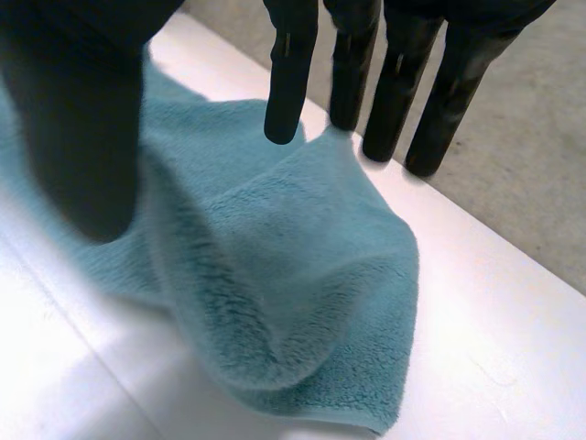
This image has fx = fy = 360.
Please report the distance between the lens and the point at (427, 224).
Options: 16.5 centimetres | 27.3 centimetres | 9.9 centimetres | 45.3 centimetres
45.3 centimetres
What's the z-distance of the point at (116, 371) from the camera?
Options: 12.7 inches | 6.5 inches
6.5 inches
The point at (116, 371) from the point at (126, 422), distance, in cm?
2.3 centimetres
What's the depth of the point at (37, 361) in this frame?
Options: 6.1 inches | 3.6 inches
6.1 inches
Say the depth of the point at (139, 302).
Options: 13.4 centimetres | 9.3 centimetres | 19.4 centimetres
19.4 centimetres
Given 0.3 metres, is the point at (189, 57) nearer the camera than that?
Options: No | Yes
No
